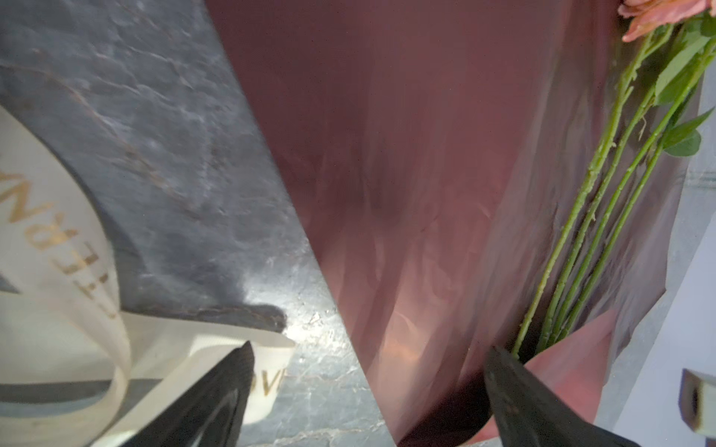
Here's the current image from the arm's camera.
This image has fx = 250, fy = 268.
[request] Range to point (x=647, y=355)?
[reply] 53.4 centimeters
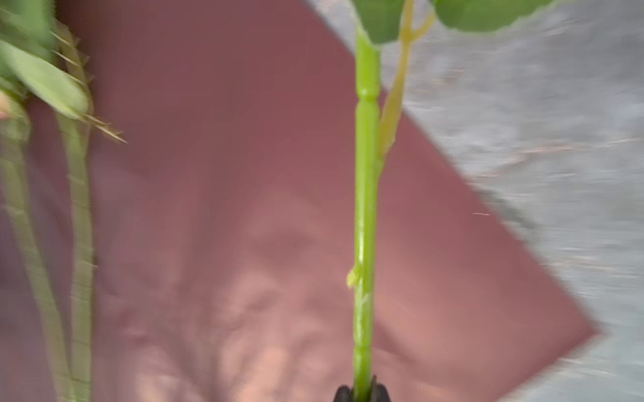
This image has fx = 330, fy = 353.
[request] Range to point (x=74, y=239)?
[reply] 32.4 centimeters
